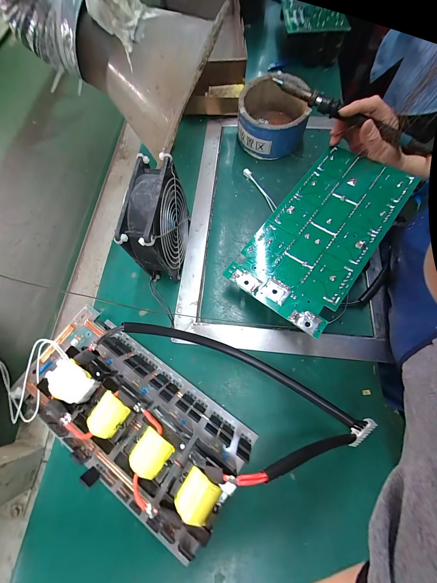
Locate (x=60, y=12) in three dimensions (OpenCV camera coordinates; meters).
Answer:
(-0.167, -0.296, 0.236)

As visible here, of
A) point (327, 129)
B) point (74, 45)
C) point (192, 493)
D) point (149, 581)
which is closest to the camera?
point (192, 493)

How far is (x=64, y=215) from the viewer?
0.406 meters

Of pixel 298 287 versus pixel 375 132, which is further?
pixel 375 132

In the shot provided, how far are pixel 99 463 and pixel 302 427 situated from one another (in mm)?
240

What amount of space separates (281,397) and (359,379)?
0.102 meters

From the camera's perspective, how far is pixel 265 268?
0.964 ft

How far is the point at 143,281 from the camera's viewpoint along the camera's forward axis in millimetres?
338

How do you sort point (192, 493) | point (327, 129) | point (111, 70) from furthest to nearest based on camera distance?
1. point (327, 129)
2. point (111, 70)
3. point (192, 493)

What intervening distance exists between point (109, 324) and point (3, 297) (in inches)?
7.81

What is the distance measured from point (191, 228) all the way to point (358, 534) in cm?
41.8

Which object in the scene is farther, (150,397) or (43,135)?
(43,135)

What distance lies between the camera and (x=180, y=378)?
28.5 cm

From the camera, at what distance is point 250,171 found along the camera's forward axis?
40.7 centimetres

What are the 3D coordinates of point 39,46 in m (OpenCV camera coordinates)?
(-0.211, -0.289, 0.264)

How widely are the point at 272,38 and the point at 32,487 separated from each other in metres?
0.999

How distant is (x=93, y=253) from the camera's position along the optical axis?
0.360m

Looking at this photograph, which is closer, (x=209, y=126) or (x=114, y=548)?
(x=114, y=548)

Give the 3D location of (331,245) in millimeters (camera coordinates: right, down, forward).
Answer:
(150, -61, 296)

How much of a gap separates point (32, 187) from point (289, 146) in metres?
0.480

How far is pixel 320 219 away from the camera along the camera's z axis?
0.313 metres

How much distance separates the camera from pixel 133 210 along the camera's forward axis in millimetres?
238

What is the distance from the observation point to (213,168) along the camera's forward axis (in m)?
0.411
